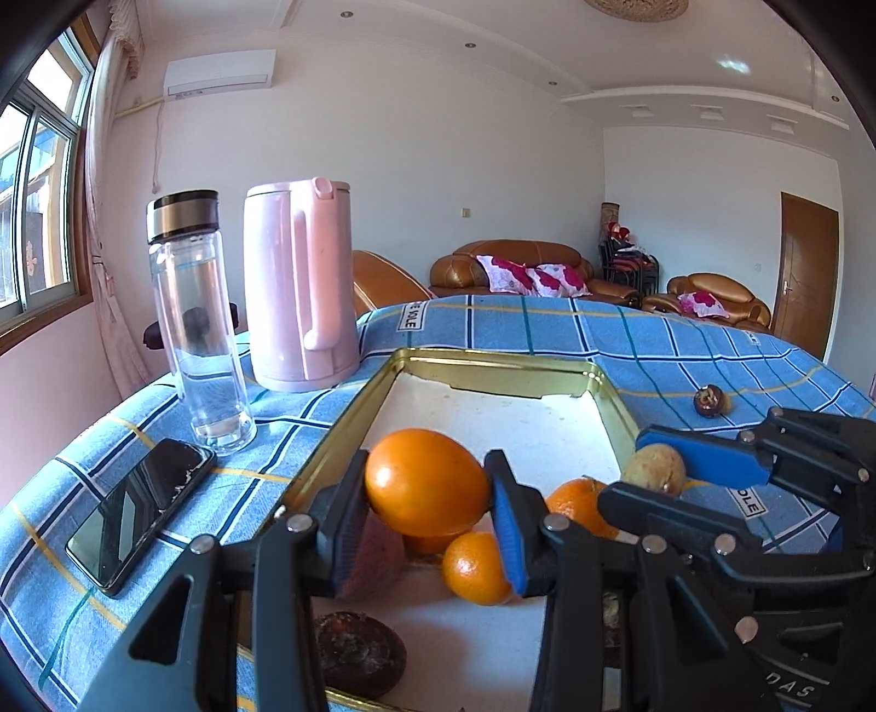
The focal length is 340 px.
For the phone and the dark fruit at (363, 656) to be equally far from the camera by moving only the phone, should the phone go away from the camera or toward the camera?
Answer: toward the camera
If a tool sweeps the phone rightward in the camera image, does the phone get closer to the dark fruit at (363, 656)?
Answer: yes
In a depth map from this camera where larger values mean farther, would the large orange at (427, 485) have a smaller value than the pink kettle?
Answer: yes
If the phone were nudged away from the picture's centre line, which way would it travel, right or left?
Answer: left
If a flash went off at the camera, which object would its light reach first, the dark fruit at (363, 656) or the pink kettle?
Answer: the dark fruit
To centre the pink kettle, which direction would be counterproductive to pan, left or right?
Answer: right
